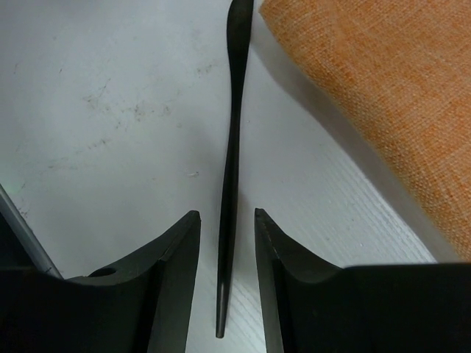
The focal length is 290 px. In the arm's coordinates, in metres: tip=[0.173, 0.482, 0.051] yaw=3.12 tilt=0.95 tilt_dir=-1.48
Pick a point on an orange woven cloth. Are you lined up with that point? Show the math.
Orange woven cloth: at (391, 60)
Going straight down, the gripper lands at: (233, 214)
Gap right in the picture: about 0.080 m
Gap up in the picture: about 0.071 m
Picture right, in the arm's axes = (cos(yaw), sin(yaw)) = (cos(3.12), sin(3.12)) = (-1.000, 0.022)
Picture up, in the arm's axes = (-sin(yaw), cos(yaw)) = (-0.022, -1.000)
Move = gap right * picture right + gap up * picture up = 0.080 * (-1.000, 0.022) + 0.071 * (-0.022, -1.000) = (-0.082, -0.069) m
New position = tip + move = (0.173, 0.482) + (-0.082, -0.069) = (0.091, 0.413) m
Length of the move = sqrt((-0.082)^2 + (-0.069)^2) = 0.107 m
Lined up (within 0.02 m)? 0.107 >= 0.02, so no
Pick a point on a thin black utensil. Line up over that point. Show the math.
Thin black utensil: at (241, 10)
Going straight down, the gripper lands at: (233, 214)
Gap right in the picture: about 0.007 m
Gap up in the picture: about 0.118 m
Picture right, in the arm's axes = (cos(yaw), sin(yaw)) = (cos(3.12), sin(3.12)) = (-1.000, 0.022)
Picture up, in the arm's axes = (-sin(yaw), cos(yaw)) = (-0.022, -1.000)
Move = gap right * picture right + gap up * picture up = 0.007 * (-1.000, 0.022) + 0.118 * (-0.022, -1.000) = (-0.010, -0.118) m
New position = tip + move = (0.173, 0.482) + (-0.010, -0.118) = (0.163, 0.364) m
Length of the move = sqrt((-0.010)^2 + (-0.118)^2) = 0.118 m
Lined up to begin with (within 0.02 m)? 0.118 >= 0.02, so no
